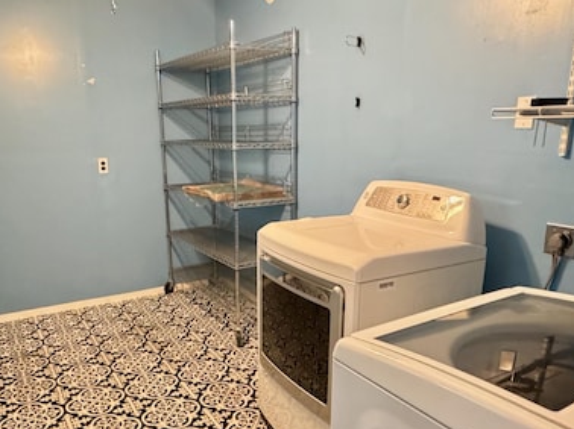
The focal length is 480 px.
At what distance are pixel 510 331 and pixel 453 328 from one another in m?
0.14

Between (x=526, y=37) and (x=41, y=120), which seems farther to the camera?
(x=41, y=120)

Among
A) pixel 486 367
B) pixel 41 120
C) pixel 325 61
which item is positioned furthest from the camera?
pixel 41 120

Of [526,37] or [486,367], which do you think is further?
[526,37]

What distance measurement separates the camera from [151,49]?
3542 millimetres

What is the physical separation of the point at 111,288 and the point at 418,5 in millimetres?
2800

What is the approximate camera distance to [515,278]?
1.80 metres

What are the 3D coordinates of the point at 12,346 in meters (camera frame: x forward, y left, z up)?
(2.81, 1.70, -0.82)

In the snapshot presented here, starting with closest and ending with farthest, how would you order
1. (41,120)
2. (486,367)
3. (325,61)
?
(486,367), (325,61), (41,120)

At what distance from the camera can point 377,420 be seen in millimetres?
944

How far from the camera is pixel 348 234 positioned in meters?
1.88

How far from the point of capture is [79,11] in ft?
10.7

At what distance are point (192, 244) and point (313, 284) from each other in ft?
6.77

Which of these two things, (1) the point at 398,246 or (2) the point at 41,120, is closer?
(1) the point at 398,246

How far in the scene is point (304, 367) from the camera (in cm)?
173

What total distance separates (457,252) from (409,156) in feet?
2.11

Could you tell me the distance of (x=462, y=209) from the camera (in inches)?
69.9

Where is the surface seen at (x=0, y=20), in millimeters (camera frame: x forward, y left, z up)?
(3009, 1801, 1212)

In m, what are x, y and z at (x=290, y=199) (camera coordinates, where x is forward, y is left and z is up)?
(3.00, -0.02, 0.09)

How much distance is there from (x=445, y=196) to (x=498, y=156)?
0.23m

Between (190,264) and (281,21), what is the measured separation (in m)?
2.00

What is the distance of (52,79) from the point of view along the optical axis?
10.5 feet

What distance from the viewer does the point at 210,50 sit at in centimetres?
294
